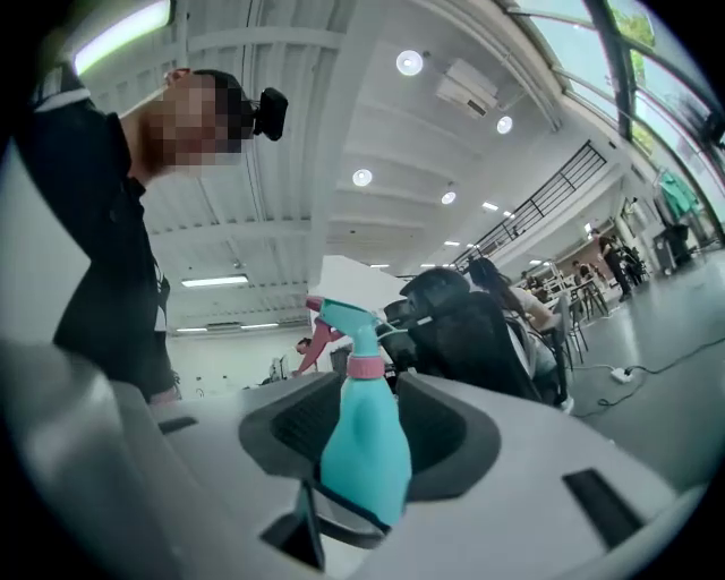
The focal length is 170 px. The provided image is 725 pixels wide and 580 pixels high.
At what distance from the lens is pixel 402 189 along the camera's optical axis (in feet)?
17.521

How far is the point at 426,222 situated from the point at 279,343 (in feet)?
24.437

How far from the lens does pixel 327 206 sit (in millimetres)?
1720

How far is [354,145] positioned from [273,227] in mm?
3549

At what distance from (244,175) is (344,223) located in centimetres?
507.7

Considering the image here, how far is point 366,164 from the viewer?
4.315 metres

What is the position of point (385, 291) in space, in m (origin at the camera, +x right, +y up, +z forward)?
(0.481, -0.068, 4.836)

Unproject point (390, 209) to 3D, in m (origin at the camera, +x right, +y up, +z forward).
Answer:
(0.802, 3.014, 6.038)

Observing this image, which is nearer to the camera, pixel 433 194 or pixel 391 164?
pixel 391 164

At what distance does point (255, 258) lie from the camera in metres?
2.532

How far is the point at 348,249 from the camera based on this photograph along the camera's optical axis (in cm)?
742.2

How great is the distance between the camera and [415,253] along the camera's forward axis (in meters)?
7.854

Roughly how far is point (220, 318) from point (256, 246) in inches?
154.86

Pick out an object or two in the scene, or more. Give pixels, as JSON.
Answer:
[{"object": "bottle", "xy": [364, 453]}]

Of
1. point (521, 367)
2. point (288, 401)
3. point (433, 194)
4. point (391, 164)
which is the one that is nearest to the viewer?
point (288, 401)

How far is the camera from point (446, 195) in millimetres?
4909

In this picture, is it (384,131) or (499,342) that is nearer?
(499,342)

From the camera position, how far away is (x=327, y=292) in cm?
369.3
